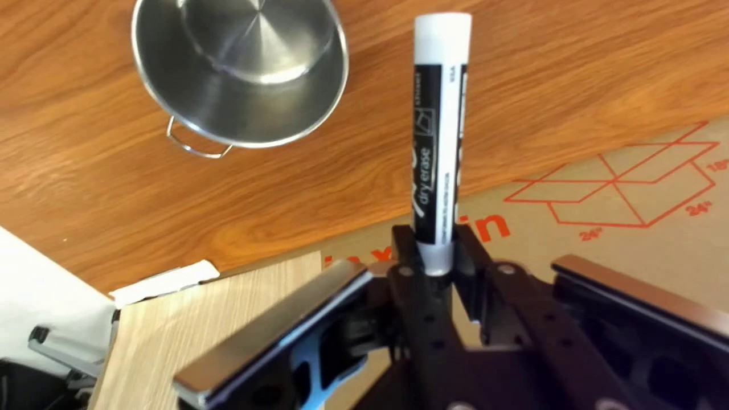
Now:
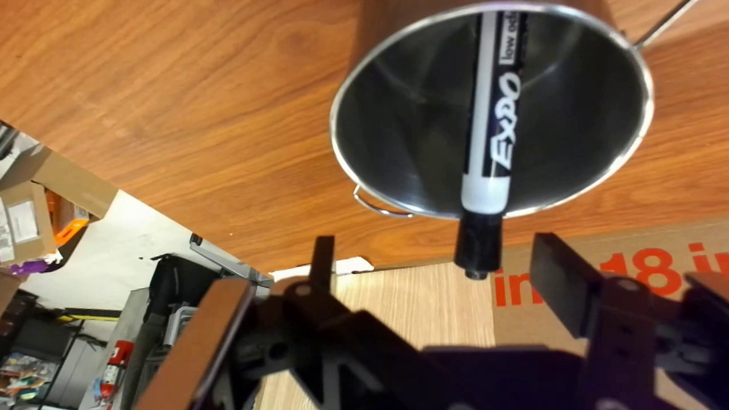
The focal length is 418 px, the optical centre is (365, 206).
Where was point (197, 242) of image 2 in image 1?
[39, 339]
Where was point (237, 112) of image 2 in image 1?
[72, 86]
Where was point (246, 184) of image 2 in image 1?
[81, 172]
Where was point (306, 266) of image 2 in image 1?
[148, 280]
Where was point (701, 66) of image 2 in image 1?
hidden
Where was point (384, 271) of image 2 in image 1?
[230, 278]
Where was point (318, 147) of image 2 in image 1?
[153, 127]
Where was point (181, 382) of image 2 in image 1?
on the gripper
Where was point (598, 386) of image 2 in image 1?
on the gripper
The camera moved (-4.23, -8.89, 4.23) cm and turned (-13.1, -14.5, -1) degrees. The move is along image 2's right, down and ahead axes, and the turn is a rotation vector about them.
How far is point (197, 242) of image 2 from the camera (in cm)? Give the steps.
In image 1: (39, 339)
Lens distortion: small
Corrected for the turn = (39, 339) rotated by (13.1, 14.5, 1) degrees = (191, 224)
Disparity in y = 224 − 242 = -18 px
Pixels from centre = 224 − 206 = 18 px
Depth = (focal length × move down − pixels from centre × move ahead) ÷ disparity = (418 × (-8.89) − 18 × 4.23) ÷ (-18) = (-3716.02 − 76.14) ÷ (-18) = -3792.16 ÷ (-18) = 210.7 cm
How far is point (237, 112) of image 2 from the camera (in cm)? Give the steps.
In image 1: (72, 86)
Lens distortion: small
Corrected for the turn = (72, 86) rotated by (13.1, 14.5, 1) degrees = (193, -6)
Disparity in y = -6 − 112 = -118 px
Pixels from centre = -6 − 206 = -212 px
Depth = (focal length × move down − pixels from centre × move ahead) ÷ disparity = (418 × (-8.89) − (-212) × 4.23) ÷ (-118) = (-3716.02 − (-896.76)) ÷ (-118) = -2819.26 ÷ (-118) = 23.9 cm
